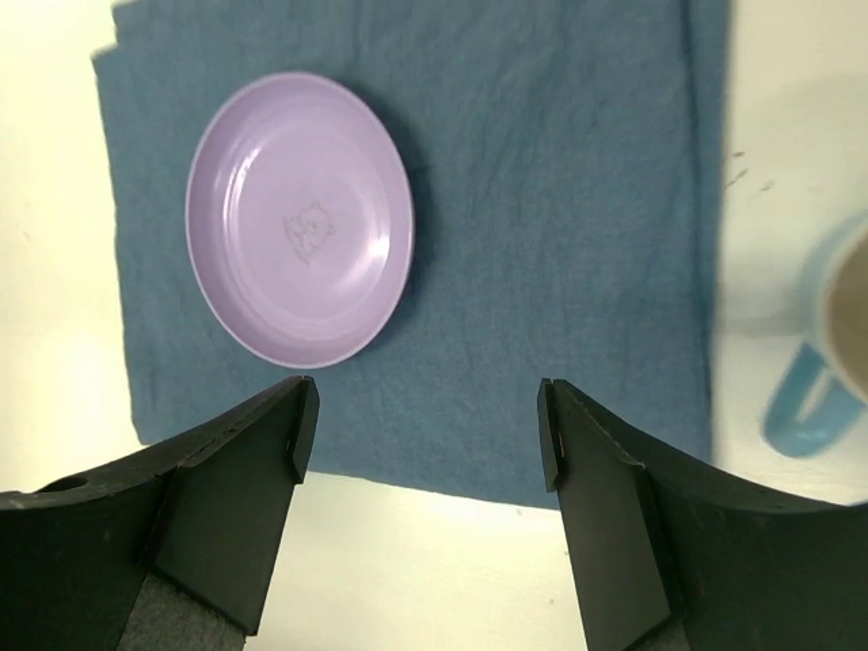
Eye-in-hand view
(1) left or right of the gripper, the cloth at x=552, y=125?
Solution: From what I can see, right.
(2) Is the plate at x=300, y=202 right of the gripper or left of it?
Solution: That's left.
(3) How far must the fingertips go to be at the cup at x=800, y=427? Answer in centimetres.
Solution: 23.1 cm in a straight line.
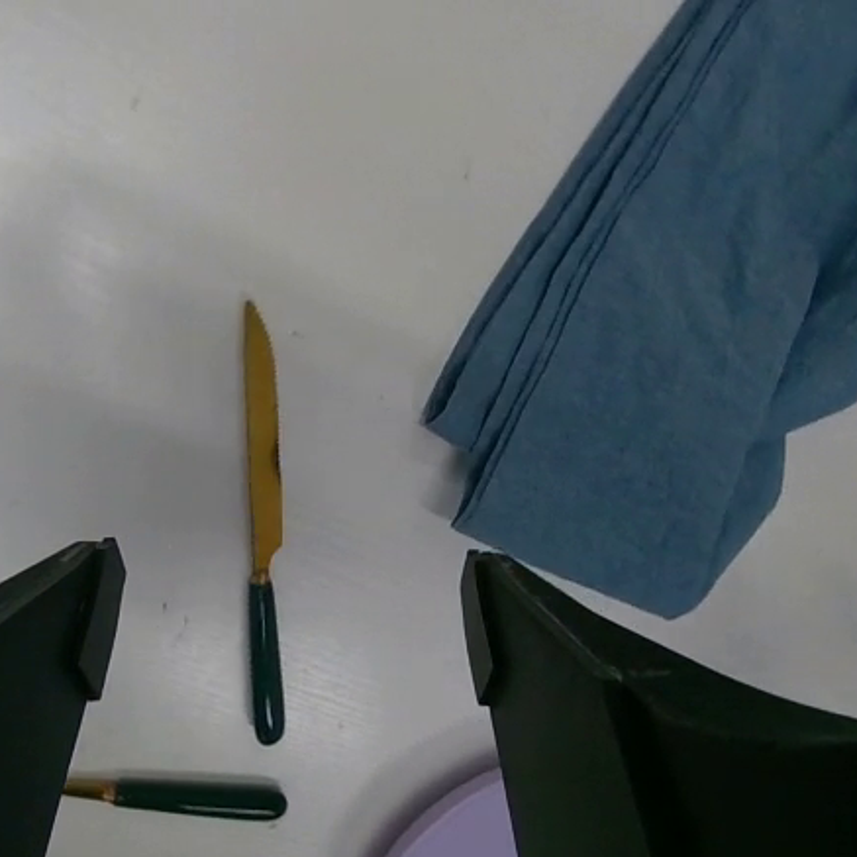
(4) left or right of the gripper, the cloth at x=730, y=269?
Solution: From what I can see, right.
